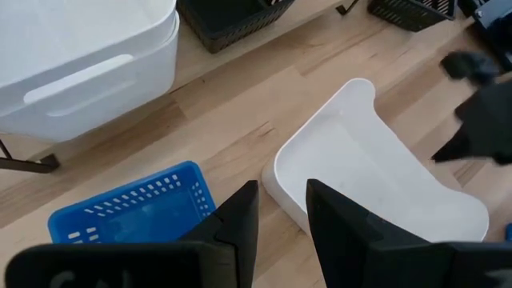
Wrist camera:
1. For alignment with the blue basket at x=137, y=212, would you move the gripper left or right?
left
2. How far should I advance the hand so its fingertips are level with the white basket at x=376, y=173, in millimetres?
196 mm
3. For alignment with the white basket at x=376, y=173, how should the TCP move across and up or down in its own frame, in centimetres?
right: 13.6 cm, down: 8.6 cm
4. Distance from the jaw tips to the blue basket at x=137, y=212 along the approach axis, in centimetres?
11.6 cm
